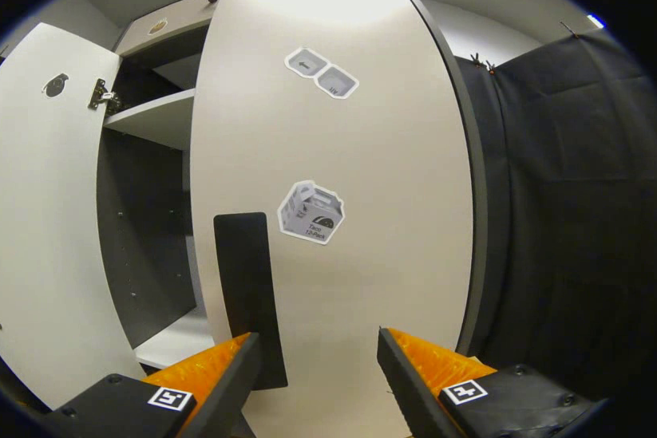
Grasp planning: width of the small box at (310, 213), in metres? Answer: 0.05 m
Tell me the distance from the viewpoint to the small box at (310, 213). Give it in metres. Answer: 0.22 m
